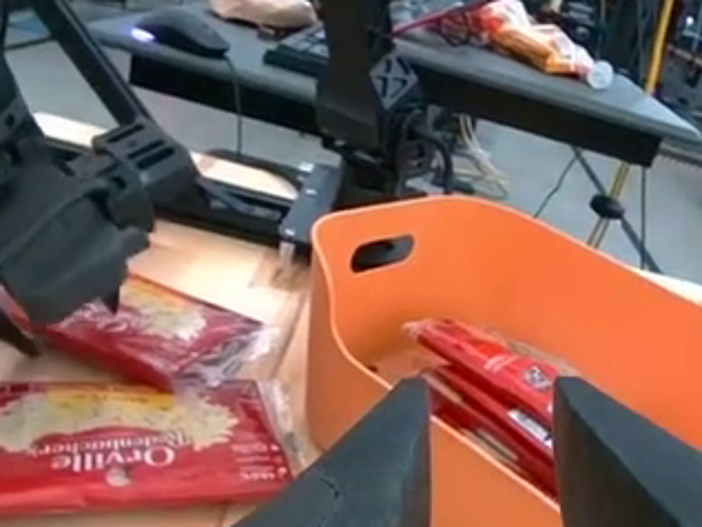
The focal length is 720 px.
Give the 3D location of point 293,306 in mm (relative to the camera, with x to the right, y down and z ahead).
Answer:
(-42, 33, 546)

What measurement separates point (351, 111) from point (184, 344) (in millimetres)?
225

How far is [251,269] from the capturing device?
0.588 meters

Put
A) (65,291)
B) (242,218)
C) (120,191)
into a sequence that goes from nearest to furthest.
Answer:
(65,291) < (120,191) < (242,218)

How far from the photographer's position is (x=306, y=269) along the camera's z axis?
60.7cm

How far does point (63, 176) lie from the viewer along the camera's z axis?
344 mm

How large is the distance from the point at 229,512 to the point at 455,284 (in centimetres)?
21.6

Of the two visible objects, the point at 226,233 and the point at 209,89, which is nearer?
the point at 226,233

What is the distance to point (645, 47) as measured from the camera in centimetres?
111.0

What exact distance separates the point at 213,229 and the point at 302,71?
38.6 cm

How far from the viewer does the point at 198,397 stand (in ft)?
1.344

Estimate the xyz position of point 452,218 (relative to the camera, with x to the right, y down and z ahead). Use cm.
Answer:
(6.8, -3.0, 47.3)

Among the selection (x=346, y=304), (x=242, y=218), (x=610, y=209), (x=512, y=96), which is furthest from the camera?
(x=610, y=209)

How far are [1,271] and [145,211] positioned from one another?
0.261 feet

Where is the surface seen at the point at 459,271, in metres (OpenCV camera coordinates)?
(0.075, 0.005, 0.487)

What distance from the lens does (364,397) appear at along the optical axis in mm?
354

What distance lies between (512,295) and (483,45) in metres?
0.626

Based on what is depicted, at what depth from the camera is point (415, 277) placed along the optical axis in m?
0.473

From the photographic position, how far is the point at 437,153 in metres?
0.625

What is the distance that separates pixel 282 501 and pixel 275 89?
0.866 m

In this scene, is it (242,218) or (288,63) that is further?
(288,63)

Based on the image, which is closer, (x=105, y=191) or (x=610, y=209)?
(x=105, y=191)

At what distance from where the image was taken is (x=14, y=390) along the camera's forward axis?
15.17 inches
